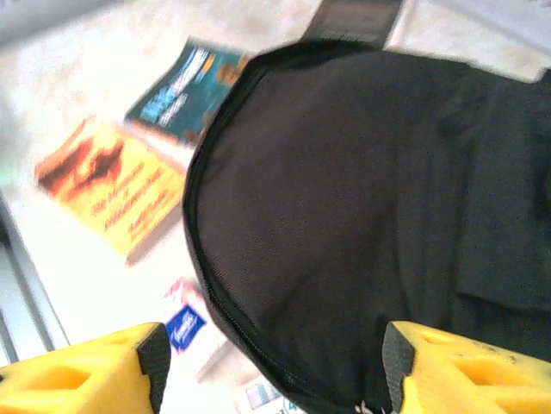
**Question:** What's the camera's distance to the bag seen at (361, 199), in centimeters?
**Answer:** 22.0 centimeters

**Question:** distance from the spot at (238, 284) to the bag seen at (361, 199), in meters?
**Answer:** 0.098 meters

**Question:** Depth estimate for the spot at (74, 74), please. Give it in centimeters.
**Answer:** 50.6 centimeters

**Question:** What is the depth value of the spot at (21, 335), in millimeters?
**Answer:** 312 millimeters

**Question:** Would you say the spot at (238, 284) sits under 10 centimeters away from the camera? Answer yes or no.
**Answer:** no

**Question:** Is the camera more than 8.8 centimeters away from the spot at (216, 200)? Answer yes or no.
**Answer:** yes

